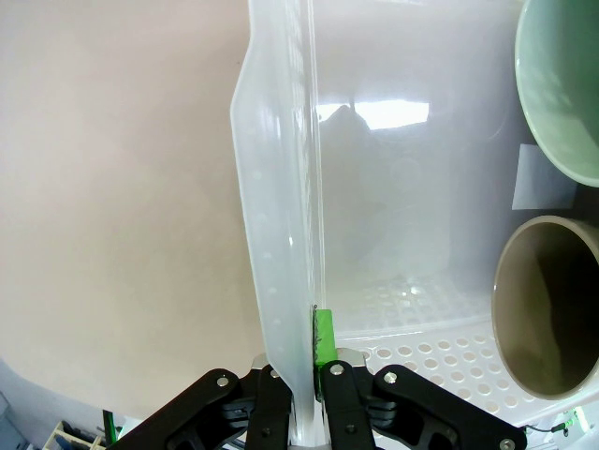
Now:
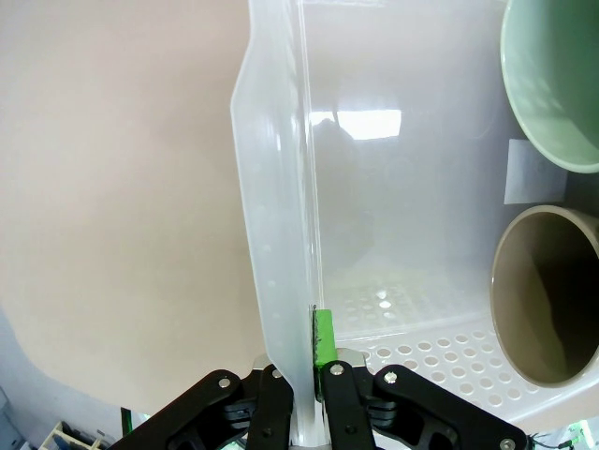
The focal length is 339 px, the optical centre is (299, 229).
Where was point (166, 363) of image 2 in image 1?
[123, 363]
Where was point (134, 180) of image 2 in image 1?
[66, 179]
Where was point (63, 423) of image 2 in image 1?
[63, 422]
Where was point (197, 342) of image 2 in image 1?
[148, 341]
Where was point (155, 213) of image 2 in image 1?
[89, 211]
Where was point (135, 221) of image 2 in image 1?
[72, 221]
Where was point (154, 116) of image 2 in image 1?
[78, 112]
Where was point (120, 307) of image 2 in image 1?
[72, 309]
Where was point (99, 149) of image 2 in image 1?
[34, 150]
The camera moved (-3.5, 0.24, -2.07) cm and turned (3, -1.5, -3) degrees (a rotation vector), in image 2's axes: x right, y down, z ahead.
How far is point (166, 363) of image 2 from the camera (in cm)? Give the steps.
Match in image 1: (123, 363)
Lens distortion: too large to triangulate
Depth by eye ≈ 27.9 cm
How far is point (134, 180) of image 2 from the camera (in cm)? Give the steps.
Match in image 1: (66, 179)
Lens distortion: too large to triangulate
Depth by eye ≈ 21.7 cm
